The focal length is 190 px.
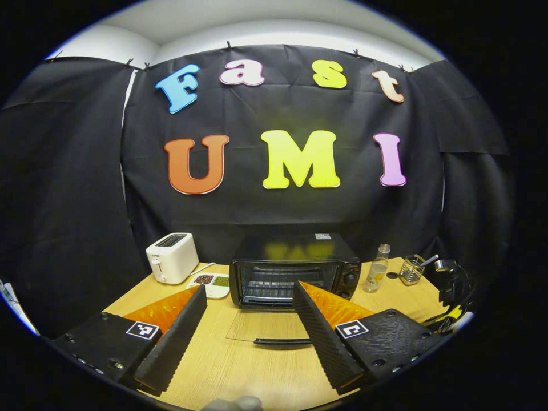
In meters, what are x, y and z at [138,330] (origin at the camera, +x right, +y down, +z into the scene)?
(-0.062, 0.068, 0.047)

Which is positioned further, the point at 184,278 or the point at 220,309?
the point at 184,278

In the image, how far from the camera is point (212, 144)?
2.387ft

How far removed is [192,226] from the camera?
0.746m

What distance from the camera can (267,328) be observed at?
360 mm

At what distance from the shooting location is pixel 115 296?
53.2 cm

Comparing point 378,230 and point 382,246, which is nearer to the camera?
point 382,246

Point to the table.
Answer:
(253, 370)

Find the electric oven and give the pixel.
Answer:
(294,268)

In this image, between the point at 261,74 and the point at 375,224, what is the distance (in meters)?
0.980

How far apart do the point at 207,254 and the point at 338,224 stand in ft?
1.981

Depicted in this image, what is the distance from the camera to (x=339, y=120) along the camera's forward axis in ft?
2.338

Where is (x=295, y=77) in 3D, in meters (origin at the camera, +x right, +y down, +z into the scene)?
(0.130, -0.711, 0.682)

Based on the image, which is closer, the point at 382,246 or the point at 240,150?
the point at 382,246

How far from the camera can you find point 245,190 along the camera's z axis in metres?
0.752

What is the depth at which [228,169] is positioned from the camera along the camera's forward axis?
0.745 m

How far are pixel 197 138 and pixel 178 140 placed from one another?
94 mm

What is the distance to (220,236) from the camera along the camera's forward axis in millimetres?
756

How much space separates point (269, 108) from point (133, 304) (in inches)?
39.91
